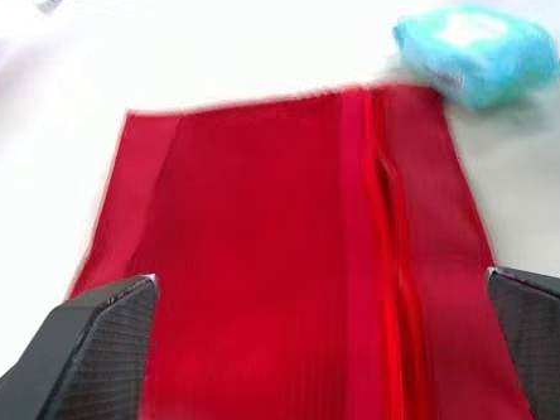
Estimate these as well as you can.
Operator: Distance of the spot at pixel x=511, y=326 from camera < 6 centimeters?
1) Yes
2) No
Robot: 2
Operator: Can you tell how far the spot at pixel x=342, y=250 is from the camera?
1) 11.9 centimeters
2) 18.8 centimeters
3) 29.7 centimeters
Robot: 2
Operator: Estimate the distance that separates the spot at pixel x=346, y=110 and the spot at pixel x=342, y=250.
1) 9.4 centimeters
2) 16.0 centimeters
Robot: 1
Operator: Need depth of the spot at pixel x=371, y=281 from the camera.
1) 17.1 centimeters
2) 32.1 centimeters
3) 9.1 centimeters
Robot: 1
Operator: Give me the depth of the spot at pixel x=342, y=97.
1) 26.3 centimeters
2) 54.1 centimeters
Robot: 1
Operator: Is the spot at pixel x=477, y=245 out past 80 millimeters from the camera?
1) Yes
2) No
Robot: 1
